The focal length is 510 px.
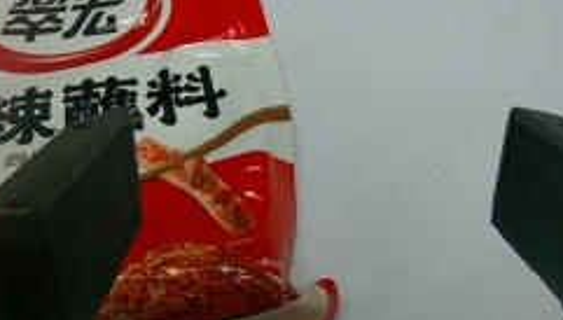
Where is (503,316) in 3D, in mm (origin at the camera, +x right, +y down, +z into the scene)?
(65, 46, 148)

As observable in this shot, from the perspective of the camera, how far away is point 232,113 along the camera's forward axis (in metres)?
0.17

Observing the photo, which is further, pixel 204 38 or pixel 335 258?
pixel 204 38

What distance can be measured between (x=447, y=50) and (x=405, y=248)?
88 millimetres

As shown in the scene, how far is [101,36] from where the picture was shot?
193 mm

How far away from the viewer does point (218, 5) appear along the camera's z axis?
20.4cm

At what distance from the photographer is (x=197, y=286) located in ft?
0.41

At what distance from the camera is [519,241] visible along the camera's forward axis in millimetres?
99

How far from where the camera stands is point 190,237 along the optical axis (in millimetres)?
136

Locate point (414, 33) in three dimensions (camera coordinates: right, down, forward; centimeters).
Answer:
(5.4, -5.1, 20.5)

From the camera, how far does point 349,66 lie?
194mm

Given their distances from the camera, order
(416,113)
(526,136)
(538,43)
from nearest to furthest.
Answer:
(526,136) < (416,113) < (538,43)

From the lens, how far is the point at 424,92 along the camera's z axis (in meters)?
0.19

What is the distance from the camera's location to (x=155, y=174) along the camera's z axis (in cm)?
15.5

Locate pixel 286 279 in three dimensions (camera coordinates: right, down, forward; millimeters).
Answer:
(1, 33, 140)

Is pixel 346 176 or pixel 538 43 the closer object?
pixel 346 176

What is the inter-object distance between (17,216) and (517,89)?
180 mm

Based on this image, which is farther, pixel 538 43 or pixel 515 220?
pixel 538 43

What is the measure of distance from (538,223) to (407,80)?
0.11 metres

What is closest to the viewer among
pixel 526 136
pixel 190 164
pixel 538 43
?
pixel 526 136

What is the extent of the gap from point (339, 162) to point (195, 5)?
0.09m

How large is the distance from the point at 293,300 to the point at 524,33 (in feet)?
0.50

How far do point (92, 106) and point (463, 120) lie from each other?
131 mm
